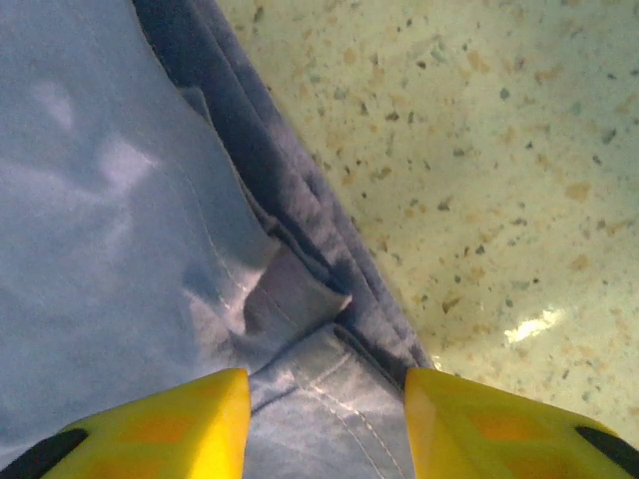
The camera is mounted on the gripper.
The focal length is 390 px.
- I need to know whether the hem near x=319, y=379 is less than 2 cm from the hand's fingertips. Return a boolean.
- True
